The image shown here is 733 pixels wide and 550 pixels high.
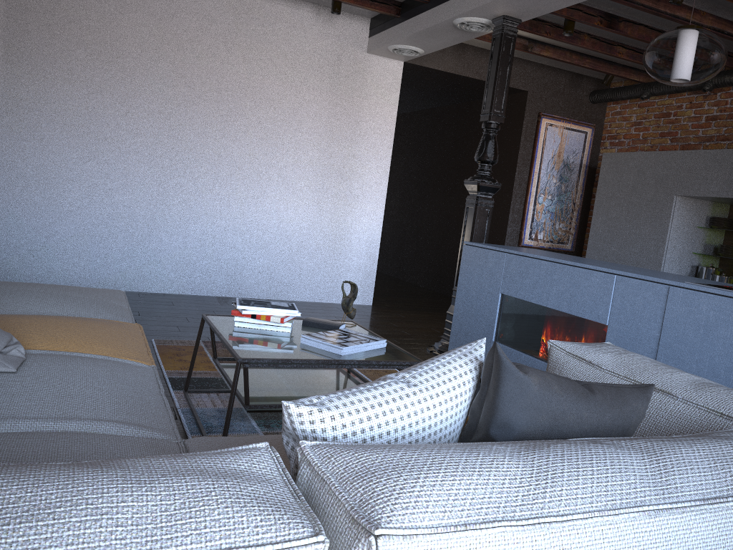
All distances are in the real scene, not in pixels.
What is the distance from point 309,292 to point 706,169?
3633mm

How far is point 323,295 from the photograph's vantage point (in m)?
6.22

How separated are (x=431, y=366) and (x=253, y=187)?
191 inches

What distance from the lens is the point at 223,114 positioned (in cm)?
558

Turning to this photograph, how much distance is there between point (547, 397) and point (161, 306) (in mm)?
4328

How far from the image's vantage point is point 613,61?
635cm

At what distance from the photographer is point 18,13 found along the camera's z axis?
485 cm

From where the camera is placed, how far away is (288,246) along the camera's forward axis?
19.7 ft

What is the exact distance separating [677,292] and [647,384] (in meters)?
1.56

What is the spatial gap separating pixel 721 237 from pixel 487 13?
3142 millimetres

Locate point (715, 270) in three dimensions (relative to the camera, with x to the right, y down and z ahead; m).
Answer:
(3.02, -0.08, 5.50)

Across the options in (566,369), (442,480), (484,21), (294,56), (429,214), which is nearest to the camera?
(442,480)

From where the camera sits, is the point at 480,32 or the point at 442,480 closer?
the point at 442,480

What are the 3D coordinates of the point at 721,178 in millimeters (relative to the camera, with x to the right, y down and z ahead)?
(2856, -807, 5101)

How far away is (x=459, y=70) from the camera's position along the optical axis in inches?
253

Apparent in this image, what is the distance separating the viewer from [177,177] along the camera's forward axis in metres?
5.51

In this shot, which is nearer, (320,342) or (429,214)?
(320,342)

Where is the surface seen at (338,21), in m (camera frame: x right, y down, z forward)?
(-0.25, -2.37, 5.86)

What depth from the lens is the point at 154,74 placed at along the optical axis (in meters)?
5.30

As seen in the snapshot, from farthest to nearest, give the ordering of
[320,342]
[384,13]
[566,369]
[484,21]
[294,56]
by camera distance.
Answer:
[294,56], [384,13], [484,21], [320,342], [566,369]

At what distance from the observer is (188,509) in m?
0.67

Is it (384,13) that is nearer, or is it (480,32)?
(480,32)

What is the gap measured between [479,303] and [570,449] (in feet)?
10.1
